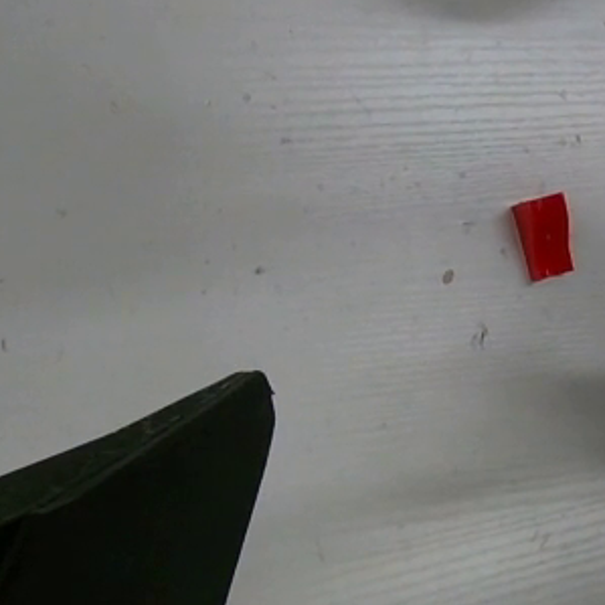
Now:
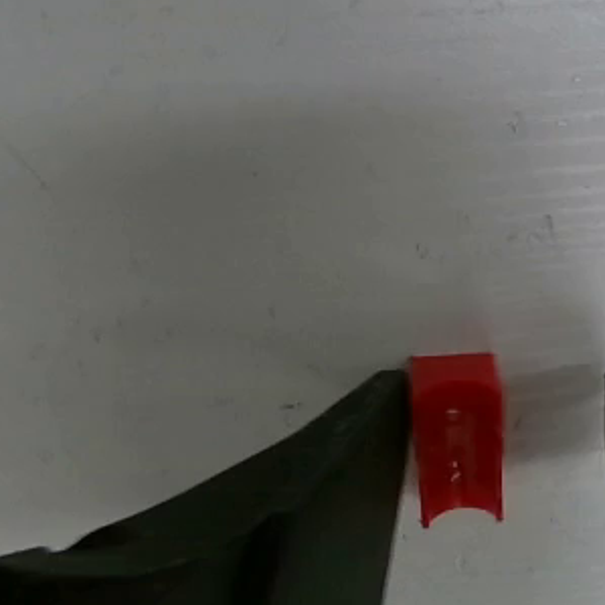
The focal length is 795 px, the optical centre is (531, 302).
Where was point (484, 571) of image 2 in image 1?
[557, 318]
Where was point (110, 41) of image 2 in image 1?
[401, 53]
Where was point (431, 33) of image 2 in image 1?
[528, 57]
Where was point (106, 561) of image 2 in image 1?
on the gripper
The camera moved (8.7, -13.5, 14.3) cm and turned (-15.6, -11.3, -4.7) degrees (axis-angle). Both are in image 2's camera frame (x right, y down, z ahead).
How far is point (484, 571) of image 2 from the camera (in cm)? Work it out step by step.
Same point in image 1: (557, 318)
Lens distortion: small
Without the rotation = (557, 318) rotated by (15.6, 11.3, 4.7) degrees = (729, 103)
Shift in y = 103 - 571 = -468 px
Pixels from centre = 103 - 302 = -199 px
Depth = (focal length * move down - pixels from centre * move ahead) / shift = (795 * (-13.5) - (-199) * 14.3) / (-468) = (-10732.5 - (-2845.7)) / (-468) = -7886.8 / (-468) = 16.9 cm
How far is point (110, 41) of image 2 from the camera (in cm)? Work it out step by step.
Same point in image 1: (401, 53)
Lens distortion: small
Without the rotation = (401, 53) rotated by (15.6, 11.3, 4.7) degrees = (586, -215)
Shift in x = 586 - 110 = 476 px
Pixels from centre = 586 - 531 = 55 px
Depth = (focal length * move right - pixels from centre * move ahead) / shift = (795 * 8.7 - 55 * 14.3) / 476 = (6916.5 - 786.5) / 476 = 6130 / 476 = 12.9 cm
